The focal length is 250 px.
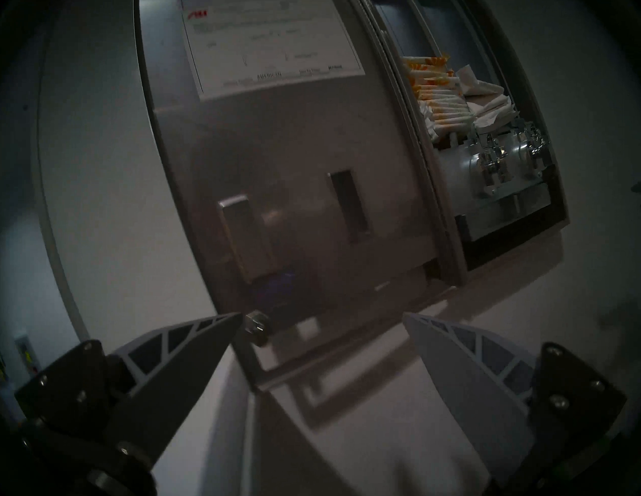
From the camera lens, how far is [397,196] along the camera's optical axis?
31.3cm

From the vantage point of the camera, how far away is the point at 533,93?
1.163 ft

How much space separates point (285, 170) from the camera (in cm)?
26.9

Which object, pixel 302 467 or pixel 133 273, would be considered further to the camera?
pixel 133 273

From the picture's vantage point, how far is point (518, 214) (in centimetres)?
36.7

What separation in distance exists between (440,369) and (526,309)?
1.651 feet

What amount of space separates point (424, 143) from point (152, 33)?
1.179ft

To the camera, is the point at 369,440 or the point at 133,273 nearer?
the point at 369,440

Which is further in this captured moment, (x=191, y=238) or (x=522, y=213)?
(x=522, y=213)

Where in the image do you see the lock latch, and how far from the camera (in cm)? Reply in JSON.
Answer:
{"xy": [256, 327], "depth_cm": 25.7}

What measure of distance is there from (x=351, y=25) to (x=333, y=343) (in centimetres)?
42.3

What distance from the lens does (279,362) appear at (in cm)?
27.2

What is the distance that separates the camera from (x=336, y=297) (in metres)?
0.288

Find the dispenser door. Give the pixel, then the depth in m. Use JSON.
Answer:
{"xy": [294, 137], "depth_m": 0.272}

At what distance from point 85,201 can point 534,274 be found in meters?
0.964

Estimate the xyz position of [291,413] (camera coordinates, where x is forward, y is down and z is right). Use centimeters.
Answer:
(33.9, 24.3, -4.2)

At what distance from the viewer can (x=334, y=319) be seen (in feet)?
1.141

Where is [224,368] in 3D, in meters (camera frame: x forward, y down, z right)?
(0.363, 0.187, -0.149)

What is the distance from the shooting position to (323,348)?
0.282 metres
